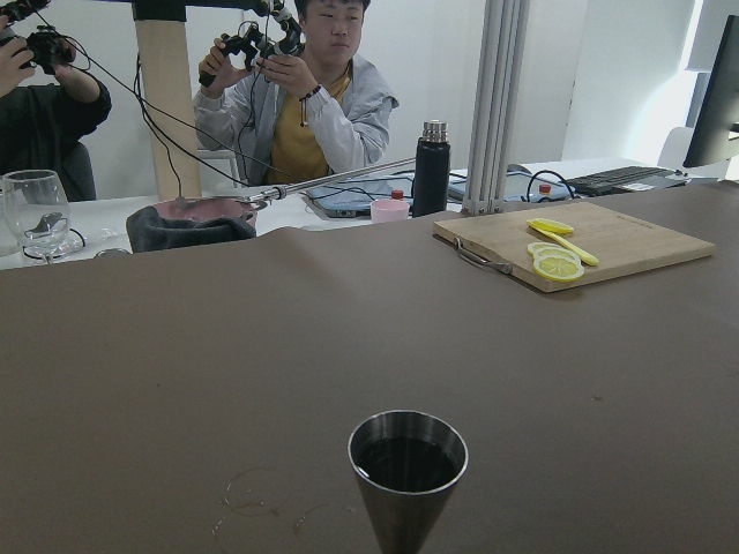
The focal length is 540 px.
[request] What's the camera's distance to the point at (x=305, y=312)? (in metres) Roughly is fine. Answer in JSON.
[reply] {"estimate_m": 0.56}
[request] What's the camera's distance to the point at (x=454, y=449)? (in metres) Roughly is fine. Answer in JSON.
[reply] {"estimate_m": 0.22}
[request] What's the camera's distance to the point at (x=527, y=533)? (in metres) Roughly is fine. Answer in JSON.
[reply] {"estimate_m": 0.32}
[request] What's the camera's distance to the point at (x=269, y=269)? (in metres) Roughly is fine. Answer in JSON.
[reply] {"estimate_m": 0.67}
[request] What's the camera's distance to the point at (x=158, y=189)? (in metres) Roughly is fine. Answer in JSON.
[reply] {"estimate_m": 1.27}
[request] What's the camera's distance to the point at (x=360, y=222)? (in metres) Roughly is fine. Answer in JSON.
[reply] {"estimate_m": 1.18}
